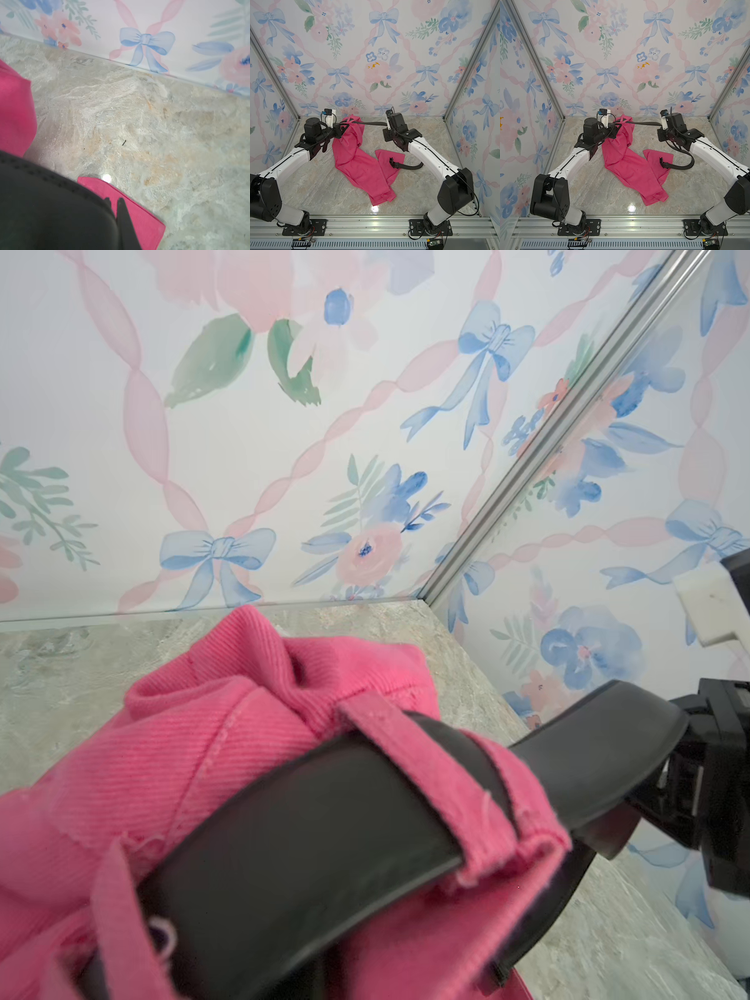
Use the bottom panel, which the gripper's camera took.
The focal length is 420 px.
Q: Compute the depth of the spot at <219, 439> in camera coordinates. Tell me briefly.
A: Around 397 mm.
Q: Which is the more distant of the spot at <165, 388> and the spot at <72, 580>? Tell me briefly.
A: It would be the spot at <72, 580>.
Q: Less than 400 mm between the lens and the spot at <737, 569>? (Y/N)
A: Y.
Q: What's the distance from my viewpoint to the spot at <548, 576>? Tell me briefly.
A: I'd say 777 mm.
